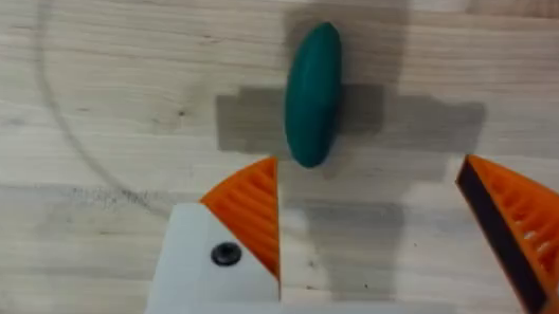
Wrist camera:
1. Estimate depth: the vegetable at <312, 93>. Use mm.
231
2. How far does pixel <65, 71> lie from the point of view of this shot (mm)?
259
3. So how far away from us is pixel <455, 102> in this picture (mm)?
261
4. Give me the direct distance from pixel <355, 43> to the vegetable at <312, 93>. Use mm.
49
5. is pixel <355, 43> further away than 500 millimetres from cam
No.
6. what depth is pixel <2, 70> at
Use mm.
259
7. Give me the range from the camera to pixel <91, 125>. Use mm.
269
